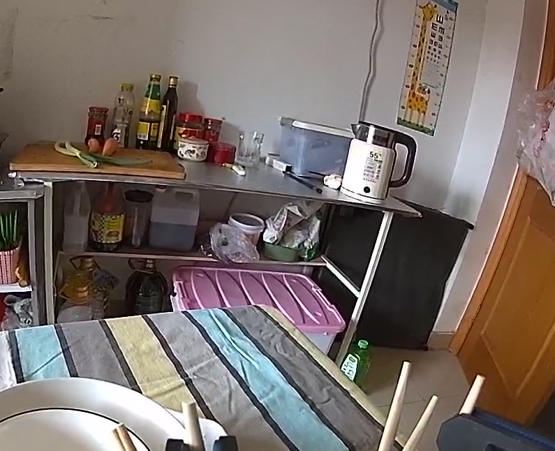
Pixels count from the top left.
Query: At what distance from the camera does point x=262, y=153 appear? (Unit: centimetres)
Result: 157.0 centimetres
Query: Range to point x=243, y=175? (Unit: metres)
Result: 1.258 metres
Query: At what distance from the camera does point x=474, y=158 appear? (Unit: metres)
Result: 1.877 metres
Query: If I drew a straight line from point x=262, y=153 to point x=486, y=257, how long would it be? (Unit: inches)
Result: 47.4 inches
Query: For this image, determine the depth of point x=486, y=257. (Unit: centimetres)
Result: 194.7 centimetres
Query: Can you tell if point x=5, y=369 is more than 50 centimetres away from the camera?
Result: nope
